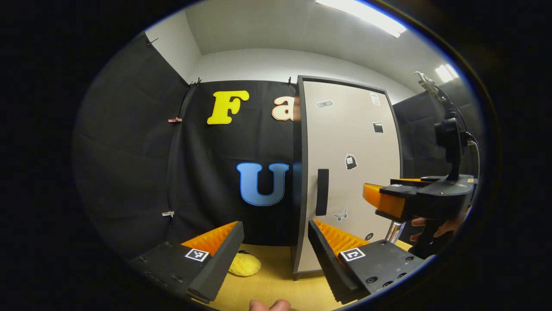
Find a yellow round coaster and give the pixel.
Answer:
[244, 264]

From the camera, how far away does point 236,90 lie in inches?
35.56

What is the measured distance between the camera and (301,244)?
0.344 m

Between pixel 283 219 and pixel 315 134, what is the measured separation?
647mm

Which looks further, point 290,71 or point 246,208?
point 290,71

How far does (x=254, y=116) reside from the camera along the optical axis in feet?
2.884

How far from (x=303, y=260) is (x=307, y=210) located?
0.718 feet

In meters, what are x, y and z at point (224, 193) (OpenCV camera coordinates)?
(-0.313, 0.257, 0.792)

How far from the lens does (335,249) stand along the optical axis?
7.5cm

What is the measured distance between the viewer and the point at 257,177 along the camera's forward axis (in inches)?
32.00

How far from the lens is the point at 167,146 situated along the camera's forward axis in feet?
2.349

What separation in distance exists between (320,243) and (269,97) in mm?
1022

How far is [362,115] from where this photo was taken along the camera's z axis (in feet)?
1.331

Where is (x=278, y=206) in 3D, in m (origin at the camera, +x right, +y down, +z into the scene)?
(0.022, 0.342, 0.792)

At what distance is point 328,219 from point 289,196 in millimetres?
446

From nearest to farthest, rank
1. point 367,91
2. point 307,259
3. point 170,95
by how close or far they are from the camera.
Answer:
point 307,259, point 367,91, point 170,95

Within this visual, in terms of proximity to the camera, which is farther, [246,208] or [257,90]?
[257,90]

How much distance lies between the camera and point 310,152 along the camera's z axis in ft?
1.297
